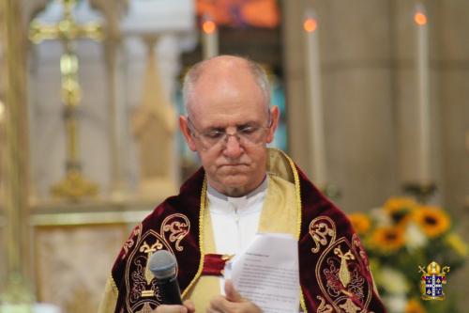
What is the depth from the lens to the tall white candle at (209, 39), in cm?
898.4
